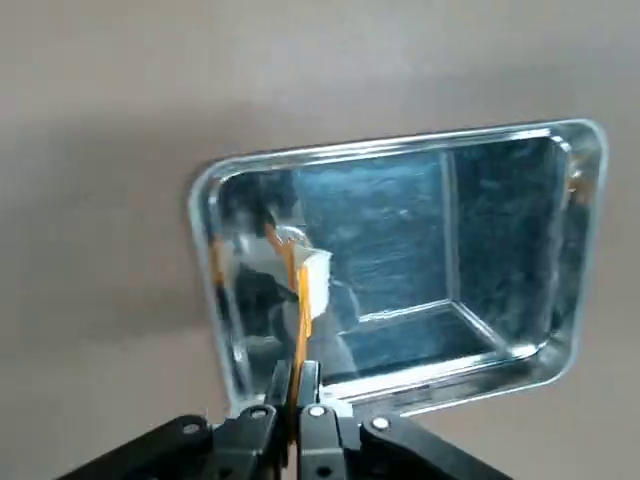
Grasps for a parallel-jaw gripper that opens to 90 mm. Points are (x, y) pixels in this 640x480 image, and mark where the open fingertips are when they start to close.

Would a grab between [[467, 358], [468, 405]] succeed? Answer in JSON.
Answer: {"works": true}

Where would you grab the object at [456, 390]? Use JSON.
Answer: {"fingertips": [[407, 377], [407, 414]]}

